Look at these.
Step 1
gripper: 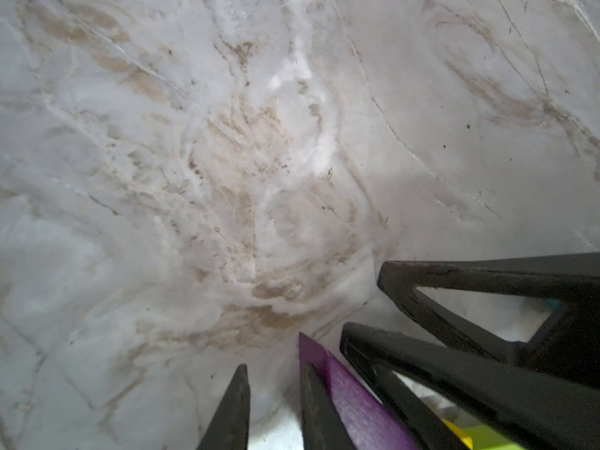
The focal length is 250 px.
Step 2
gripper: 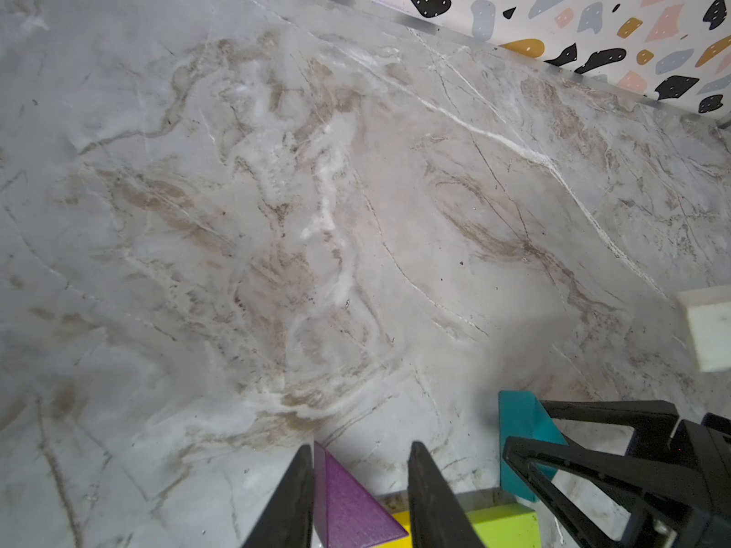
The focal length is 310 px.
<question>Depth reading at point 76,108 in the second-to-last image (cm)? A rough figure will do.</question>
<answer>10 centimeters.</answer>
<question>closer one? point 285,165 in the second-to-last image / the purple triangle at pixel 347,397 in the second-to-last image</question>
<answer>The purple triangle at pixel 347,397 in the second-to-last image.</answer>
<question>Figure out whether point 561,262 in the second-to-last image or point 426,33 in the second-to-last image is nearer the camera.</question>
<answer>Point 561,262 in the second-to-last image.</answer>
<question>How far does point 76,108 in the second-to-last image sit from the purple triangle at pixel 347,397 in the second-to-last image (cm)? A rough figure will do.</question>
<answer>15 centimeters.</answer>
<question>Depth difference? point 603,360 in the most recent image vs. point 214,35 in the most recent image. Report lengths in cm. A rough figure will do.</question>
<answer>4 centimeters.</answer>
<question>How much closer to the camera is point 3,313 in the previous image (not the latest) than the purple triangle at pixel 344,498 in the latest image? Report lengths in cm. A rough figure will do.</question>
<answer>6 centimeters.</answer>
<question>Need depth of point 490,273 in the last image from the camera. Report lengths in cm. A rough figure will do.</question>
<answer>25 centimeters.</answer>
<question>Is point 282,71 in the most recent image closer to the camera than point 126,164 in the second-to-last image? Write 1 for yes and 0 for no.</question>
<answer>0</answer>
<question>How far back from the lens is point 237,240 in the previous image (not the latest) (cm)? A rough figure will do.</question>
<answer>11 centimeters.</answer>
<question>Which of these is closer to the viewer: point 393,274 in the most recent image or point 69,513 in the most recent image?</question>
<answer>Point 69,513 in the most recent image.</answer>
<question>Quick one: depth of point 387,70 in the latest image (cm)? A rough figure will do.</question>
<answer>27 centimeters.</answer>
